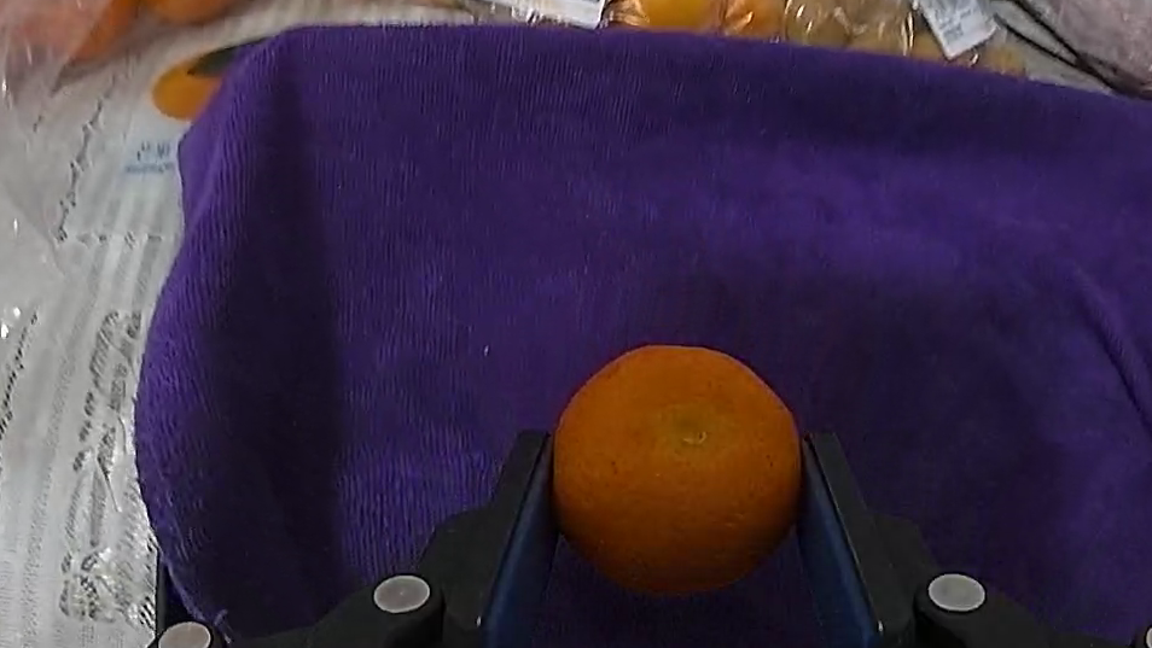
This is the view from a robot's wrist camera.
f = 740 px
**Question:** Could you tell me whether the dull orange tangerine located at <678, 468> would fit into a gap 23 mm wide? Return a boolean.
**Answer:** false

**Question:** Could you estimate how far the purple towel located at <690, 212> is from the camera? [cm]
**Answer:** roughly 19.5 cm

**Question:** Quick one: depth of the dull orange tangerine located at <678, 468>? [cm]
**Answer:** roughly 10.0 cm

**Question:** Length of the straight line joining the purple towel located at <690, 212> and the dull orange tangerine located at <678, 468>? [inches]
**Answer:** roughly 4.1 in

